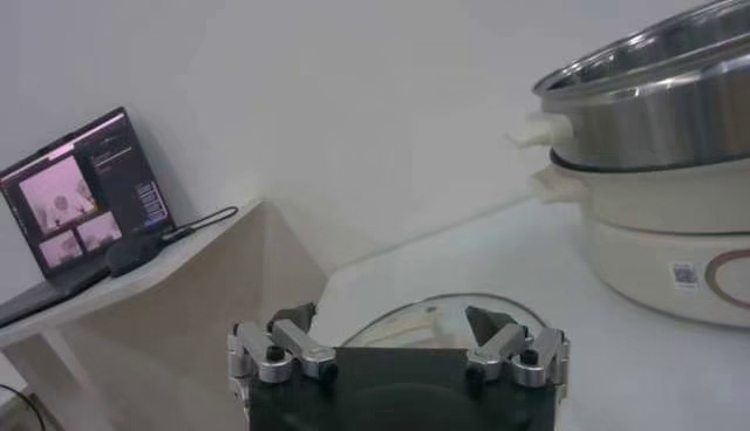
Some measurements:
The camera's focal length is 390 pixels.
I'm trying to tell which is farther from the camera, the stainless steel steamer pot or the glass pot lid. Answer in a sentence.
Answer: Of the stainless steel steamer pot and the glass pot lid, the one sitting further away is the glass pot lid.
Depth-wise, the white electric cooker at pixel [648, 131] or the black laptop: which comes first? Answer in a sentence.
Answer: The nearer to the camera, of the white electric cooker at pixel [648, 131] and the black laptop, is the white electric cooker.
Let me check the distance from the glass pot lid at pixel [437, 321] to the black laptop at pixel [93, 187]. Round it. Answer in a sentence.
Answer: In the real scene, the glass pot lid at pixel [437, 321] and the black laptop at pixel [93, 187] are separated by 28 inches, point to point.
